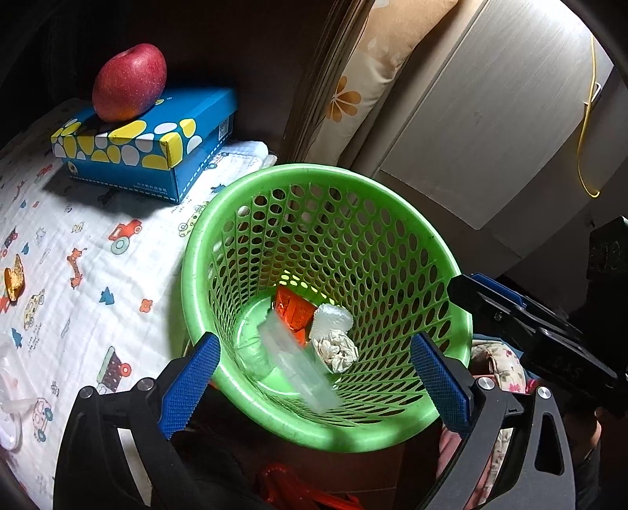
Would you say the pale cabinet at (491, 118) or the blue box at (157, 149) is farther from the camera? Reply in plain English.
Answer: Between the pale cabinet at (491, 118) and the blue box at (157, 149), the more distant from the lens is the pale cabinet.
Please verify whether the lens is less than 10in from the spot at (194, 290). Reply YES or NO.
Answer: YES
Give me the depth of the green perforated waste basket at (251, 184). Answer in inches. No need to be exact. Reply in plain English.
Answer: The green perforated waste basket at (251, 184) appears at a camera distance of 8in.
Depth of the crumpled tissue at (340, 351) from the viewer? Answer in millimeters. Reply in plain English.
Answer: The distance between the lens and the crumpled tissue at (340, 351) is 354mm.
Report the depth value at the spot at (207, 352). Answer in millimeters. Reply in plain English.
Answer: The z-distance from the camera to the spot at (207, 352) is 97mm.
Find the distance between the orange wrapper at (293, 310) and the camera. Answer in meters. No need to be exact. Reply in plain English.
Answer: Seen from the camera, the orange wrapper at (293, 310) lies at a depth of 0.39m.
